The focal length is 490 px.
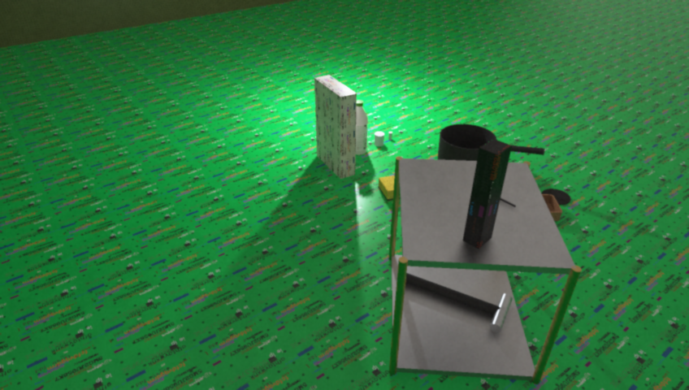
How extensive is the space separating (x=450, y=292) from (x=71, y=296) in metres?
0.965

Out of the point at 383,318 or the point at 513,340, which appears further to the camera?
the point at 383,318

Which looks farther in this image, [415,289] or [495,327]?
[415,289]

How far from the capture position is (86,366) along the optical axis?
107.6cm

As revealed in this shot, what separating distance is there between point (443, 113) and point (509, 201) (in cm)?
120.7

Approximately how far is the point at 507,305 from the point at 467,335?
0.133 meters

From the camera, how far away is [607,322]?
3.887 ft

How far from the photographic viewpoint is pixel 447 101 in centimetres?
228.7

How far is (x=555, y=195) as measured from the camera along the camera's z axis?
1633 millimetres

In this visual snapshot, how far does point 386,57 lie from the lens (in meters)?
2.818

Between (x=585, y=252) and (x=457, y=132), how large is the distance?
0.657 meters

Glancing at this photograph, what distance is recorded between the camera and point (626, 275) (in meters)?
1.322

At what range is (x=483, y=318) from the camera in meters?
1.175

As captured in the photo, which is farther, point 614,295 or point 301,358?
point 614,295

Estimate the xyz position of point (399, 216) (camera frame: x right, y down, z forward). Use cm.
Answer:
(17.4, 6.8, 153.9)

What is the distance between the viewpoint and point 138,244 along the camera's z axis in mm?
1420

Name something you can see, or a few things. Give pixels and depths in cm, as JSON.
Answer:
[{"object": "hammer", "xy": [467, 300], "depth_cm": 119.3}, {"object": "box", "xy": [486, 192], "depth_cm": 84.2}, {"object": "coaster", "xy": [558, 196], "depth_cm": 162.9}]

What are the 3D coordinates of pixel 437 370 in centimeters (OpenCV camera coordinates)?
(20.2, 38.1, 105.4)
